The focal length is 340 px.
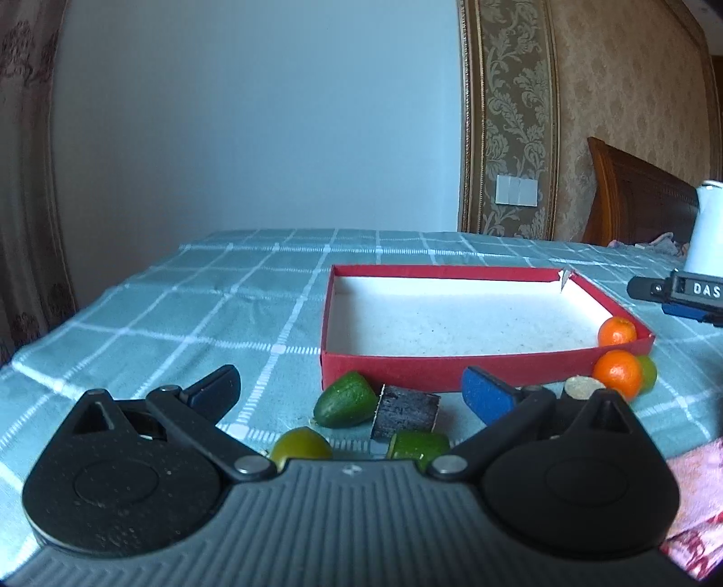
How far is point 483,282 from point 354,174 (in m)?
0.603

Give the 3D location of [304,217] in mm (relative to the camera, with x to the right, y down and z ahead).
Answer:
(-130, -189, 907)

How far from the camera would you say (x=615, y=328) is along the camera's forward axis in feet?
0.804

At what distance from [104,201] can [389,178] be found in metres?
0.837

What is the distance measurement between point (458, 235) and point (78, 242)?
106.4 centimetres

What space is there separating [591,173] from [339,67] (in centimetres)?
103.8

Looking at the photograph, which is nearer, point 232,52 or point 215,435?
point 215,435

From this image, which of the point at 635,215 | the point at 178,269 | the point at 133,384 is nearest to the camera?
the point at 133,384

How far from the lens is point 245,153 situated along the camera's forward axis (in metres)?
0.821

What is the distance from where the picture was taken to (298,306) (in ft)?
1.199

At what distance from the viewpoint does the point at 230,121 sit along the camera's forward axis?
30.82 inches

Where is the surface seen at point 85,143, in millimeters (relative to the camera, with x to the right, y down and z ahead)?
(-775, -415, 682)

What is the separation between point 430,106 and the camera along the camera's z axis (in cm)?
84.3

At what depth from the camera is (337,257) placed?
54.4 cm

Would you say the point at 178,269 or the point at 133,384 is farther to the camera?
the point at 178,269

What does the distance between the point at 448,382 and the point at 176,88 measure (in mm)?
956

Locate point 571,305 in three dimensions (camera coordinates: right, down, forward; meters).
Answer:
(0.277, 0.025, 0.359)

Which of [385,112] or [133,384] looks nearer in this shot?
[133,384]

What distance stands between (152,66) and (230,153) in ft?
1.242

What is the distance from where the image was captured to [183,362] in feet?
0.838

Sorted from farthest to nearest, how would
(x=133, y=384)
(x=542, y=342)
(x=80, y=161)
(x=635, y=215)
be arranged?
(x=635, y=215) → (x=80, y=161) → (x=542, y=342) → (x=133, y=384)

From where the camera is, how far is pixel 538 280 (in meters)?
0.394

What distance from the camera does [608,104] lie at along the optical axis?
0.959 m
